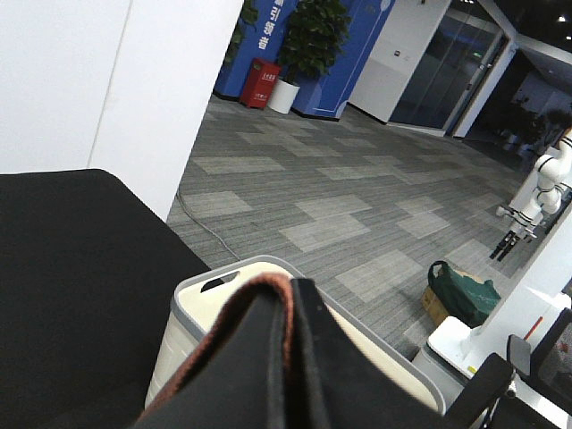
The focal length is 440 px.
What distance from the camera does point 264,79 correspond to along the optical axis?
528.8 centimetres

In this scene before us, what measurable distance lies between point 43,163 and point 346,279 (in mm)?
1911

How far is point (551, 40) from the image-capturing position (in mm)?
6713

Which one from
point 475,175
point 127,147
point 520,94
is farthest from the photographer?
point 520,94

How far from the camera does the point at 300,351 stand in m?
0.08

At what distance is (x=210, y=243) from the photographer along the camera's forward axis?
2.43 m

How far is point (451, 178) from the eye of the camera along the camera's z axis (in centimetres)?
602.7

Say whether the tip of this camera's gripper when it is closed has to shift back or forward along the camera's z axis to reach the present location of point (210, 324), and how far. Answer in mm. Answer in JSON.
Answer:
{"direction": "forward", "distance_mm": 587}

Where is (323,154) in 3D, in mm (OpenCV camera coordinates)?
(435, -446, 4840)

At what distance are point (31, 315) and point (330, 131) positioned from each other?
17.370 ft

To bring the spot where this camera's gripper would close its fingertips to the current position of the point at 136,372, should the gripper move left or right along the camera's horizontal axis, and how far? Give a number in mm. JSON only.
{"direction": "left", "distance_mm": 234}

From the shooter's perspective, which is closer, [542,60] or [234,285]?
[234,285]

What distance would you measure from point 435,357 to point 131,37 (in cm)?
172.9

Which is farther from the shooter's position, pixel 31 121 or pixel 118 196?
pixel 118 196

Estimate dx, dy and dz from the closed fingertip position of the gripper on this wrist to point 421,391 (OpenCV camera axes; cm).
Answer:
(19.6, 24.8, 51.5)

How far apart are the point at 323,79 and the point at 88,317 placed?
5466 mm

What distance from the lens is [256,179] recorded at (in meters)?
3.49

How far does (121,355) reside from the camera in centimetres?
72.3

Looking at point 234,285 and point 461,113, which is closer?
point 234,285

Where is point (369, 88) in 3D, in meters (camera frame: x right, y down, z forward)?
(1.407, -1.764, 7.308)

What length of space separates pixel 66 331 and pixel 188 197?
6.901 ft

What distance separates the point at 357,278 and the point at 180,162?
1.57 metres

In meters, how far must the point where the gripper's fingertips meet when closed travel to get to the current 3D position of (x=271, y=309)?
0.03

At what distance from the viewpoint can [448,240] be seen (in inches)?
153.67

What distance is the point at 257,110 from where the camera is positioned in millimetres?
5397

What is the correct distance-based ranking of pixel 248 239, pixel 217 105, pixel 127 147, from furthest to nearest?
pixel 217 105 > pixel 248 239 > pixel 127 147

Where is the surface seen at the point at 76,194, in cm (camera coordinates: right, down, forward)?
(-50.2, -0.1, 107.2)
